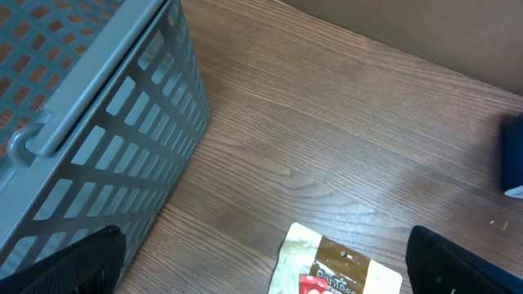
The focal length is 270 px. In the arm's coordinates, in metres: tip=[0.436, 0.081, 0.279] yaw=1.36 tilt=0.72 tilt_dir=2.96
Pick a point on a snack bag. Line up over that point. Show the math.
Snack bag: pixel (315, 257)
Going straight down, the gripper lands at: (266, 226)
Offset right in the image: about 0.065 m
Offset up in the image: about -0.039 m
Image right, in the arm's axes = (cos(yaw), sin(yaw)) = (cos(1.36), sin(1.36)) = (0.209, 0.978)
Image up, in the arm's axes = (-sin(yaw), cos(yaw)) = (-0.978, 0.209)
Move = offset right * image right + offset up * image up = 0.065 * (0.209, 0.978) + (-0.039) * (-0.978, 0.209) = (0.052, 0.055) m
New position = tip + move = (0.436, 0.081) + (0.052, 0.055) = (0.488, 0.136) m
Distance to move = sqrt(0.052^2 + 0.055^2) = 0.076 m
Lined up before the move (within 0.02 m)? 0.076 >= 0.02, so no
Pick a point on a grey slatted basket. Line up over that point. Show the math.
Grey slatted basket: pixel (100, 151)
Going straight down, the gripper lands at: (266, 226)
Offset right in the image: about -0.109 m
Offset up in the image: about 0.050 m
Image right, in the arm's axes = (cos(yaw), sin(yaw)) = (cos(1.36), sin(1.36)) = (0.209, 0.978)
Image up, in the arm's axes = (-sin(yaw), cos(yaw)) = (-0.978, 0.209)
Move = offset right * image right + offset up * image up = -0.109 * (0.209, 0.978) + 0.050 * (-0.978, 0.209) = (-0.072, -0.096) m
New position = tip + move = (0.436, 0.081) + (-0.072, -0.096) = (0.364, -0.015) m
Distance to move = sqrt((-0.072)^2 + (-0.096)^2) = 0.120 m
Lined up before the move (within 0.02 m)? 0.120 >= 0.02, so no
